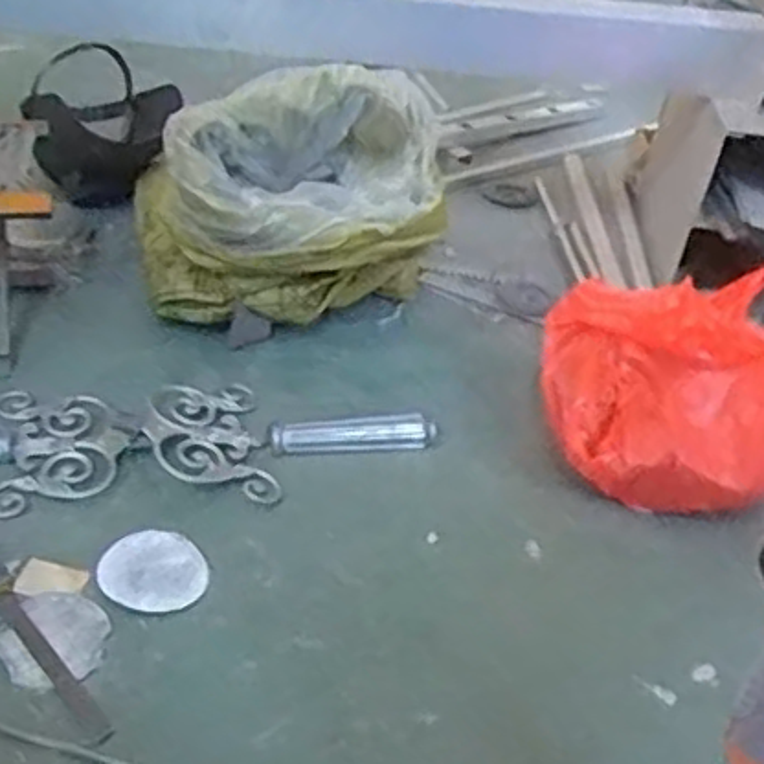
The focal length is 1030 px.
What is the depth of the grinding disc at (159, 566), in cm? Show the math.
Edge pixels: (94, 572), (209, 571)
Actual size ≈ 12.3 cm
Apparent size = √((209 − 94)² + (572 − 571)²) = 115 px
Depth = focal length × actual size ÷ apparent size = 1030 × 12.3 ÷ 115 = 110.2 cm
